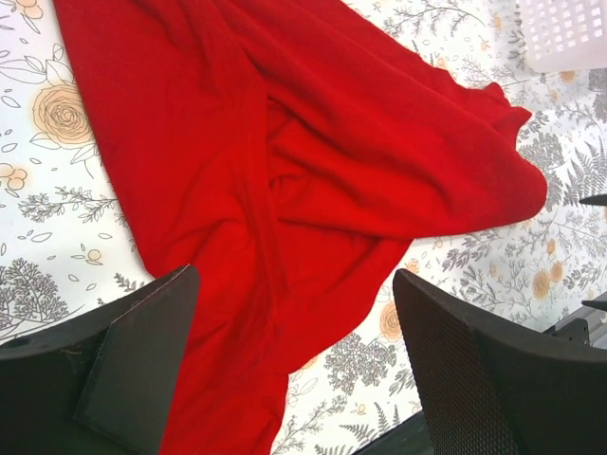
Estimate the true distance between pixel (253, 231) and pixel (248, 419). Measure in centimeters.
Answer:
15 cm
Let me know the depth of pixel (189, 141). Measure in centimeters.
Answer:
26 cm
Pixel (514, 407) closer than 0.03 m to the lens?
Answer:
no
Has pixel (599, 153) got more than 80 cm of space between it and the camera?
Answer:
no
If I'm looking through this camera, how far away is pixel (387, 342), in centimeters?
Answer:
37 cm
